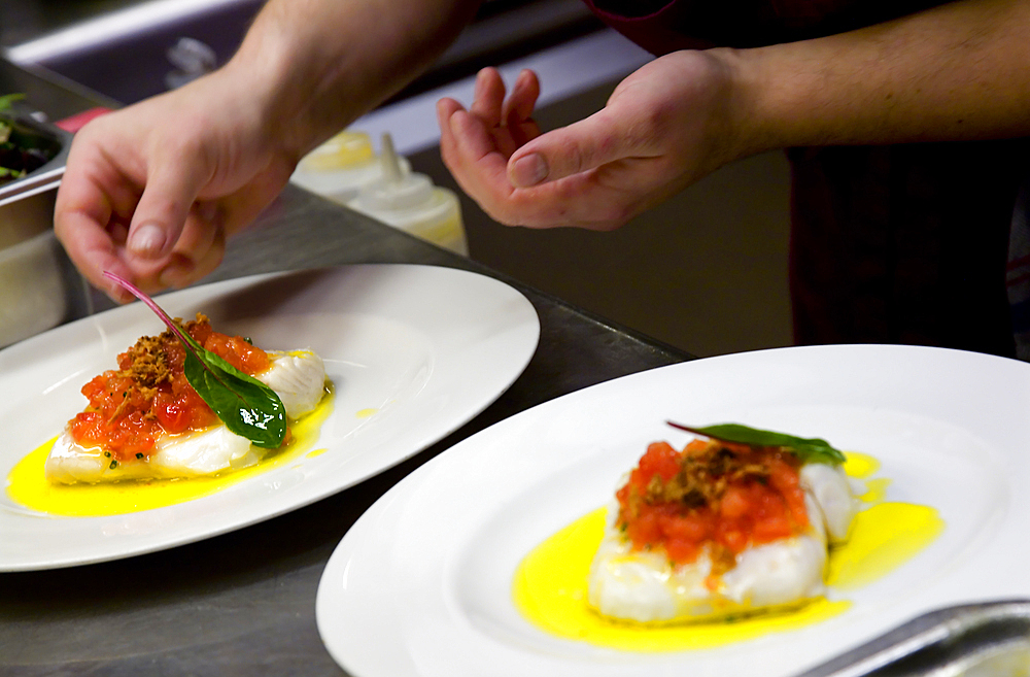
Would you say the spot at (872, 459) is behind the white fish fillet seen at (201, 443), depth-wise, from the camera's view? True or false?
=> false
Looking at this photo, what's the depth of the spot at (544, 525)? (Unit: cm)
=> ~49.3 cm
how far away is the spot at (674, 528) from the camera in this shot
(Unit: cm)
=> ~46.5 cm
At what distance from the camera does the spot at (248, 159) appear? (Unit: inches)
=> ~27.1 in
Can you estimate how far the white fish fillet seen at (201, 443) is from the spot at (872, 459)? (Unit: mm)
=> ~259 mm
